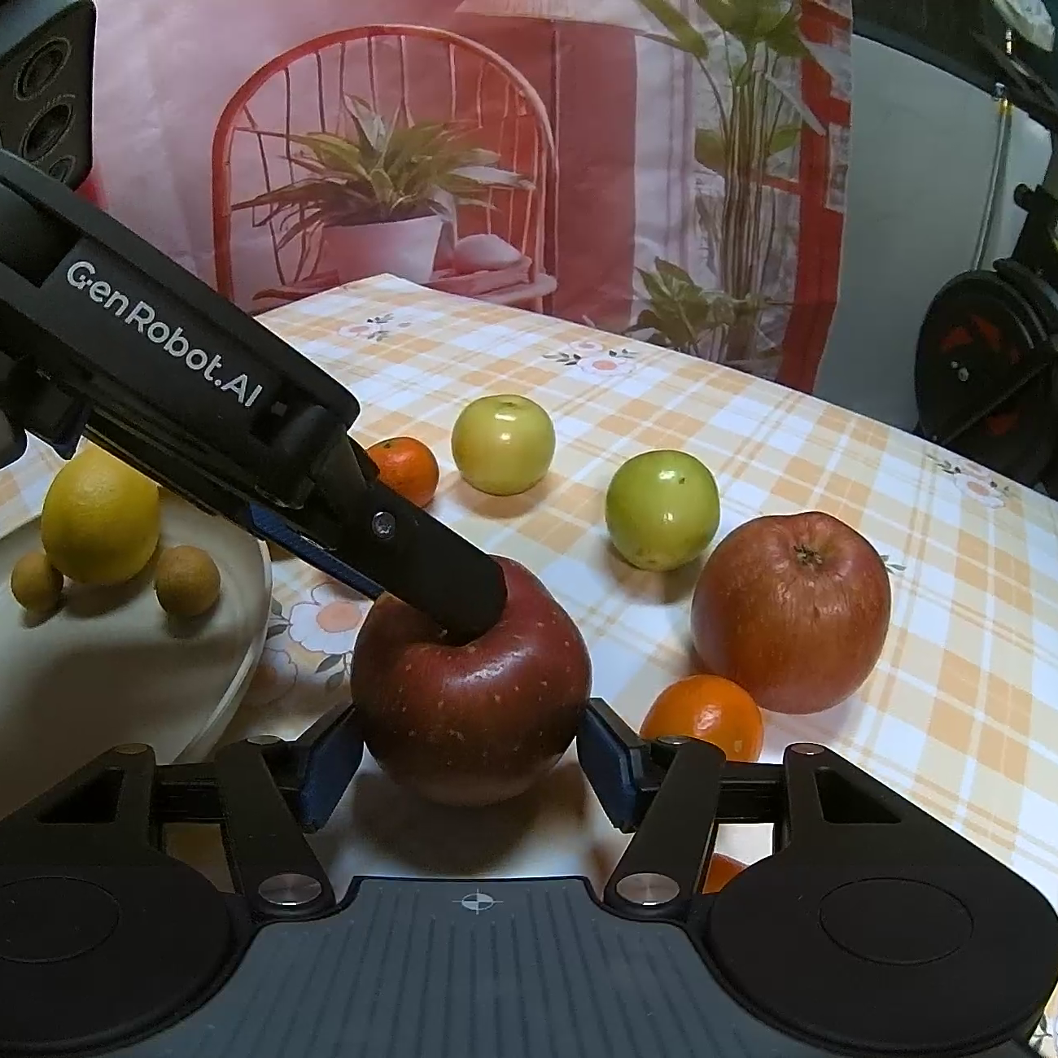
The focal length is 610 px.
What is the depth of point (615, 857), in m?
0.150
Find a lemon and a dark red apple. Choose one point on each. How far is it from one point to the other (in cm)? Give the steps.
Lemon: pixel (102, 509), depth: about 21.1 cm
Dark red apple: pixel (473, 721), depth: about 11.3 cm
Difference in the image plane: about 15.8 cm
Depth difference = 21.1 - 11.3 = 9.8 cm
Total distance = sqrt(difference in the image plane^2 + depth difference^2) = sqrt(15.8^2 + 9.8^2) = 18.6 cm
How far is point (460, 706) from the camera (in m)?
0.114
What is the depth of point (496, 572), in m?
0.120
